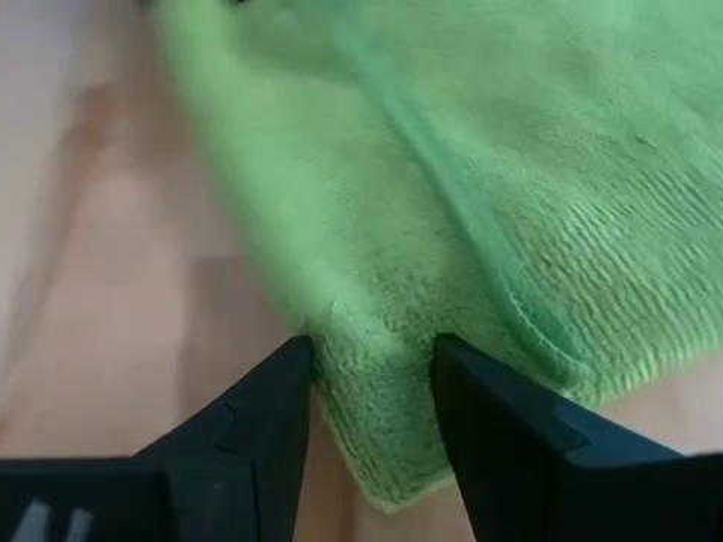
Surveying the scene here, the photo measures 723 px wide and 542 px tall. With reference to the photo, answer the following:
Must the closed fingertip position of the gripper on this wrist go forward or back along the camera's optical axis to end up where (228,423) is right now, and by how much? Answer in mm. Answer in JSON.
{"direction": "back", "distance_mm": 44}

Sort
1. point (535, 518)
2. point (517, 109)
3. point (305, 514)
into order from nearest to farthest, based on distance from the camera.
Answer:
point (535, 518) < point (305, 514) < point (517, 109)

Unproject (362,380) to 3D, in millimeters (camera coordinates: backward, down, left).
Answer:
(-107, 24, 0)

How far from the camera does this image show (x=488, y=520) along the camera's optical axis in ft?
0.262

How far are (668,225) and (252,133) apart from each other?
0.350 ft

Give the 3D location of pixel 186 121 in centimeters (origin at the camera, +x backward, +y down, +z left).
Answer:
(-14.5, -4.6, 5.3)

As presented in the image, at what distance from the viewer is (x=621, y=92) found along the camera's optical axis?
0.434 feet

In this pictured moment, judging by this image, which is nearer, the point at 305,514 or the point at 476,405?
the point at 476,405

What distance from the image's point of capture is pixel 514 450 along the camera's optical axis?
0.071 metres

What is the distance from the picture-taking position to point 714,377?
11.1 centimetres

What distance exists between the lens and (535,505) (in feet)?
0.215

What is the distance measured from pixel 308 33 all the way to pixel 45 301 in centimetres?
10.9

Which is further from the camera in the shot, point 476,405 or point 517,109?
point 517,109

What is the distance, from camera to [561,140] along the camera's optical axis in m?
0.129

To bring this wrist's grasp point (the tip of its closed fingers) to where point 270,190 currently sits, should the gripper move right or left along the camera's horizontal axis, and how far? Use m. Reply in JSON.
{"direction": "left", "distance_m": 0.027}

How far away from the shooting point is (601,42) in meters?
0.138

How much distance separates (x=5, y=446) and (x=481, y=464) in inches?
4.52

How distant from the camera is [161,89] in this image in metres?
0.150

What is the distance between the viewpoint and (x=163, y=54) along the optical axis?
0.155m

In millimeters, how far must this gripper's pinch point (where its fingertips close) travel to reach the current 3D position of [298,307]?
21

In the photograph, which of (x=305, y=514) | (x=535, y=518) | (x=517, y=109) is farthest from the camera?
(x=517, y=109)

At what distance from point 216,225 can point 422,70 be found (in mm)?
73

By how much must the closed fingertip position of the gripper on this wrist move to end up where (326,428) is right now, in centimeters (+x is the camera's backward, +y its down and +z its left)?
(-0.1, 1.7, 1.1)

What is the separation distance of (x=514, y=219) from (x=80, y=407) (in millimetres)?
117

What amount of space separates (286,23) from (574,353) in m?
0.123

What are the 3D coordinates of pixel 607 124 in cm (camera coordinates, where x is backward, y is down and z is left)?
(-12.9, -3.7, -6.2)

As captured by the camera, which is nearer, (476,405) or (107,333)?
(476,405)
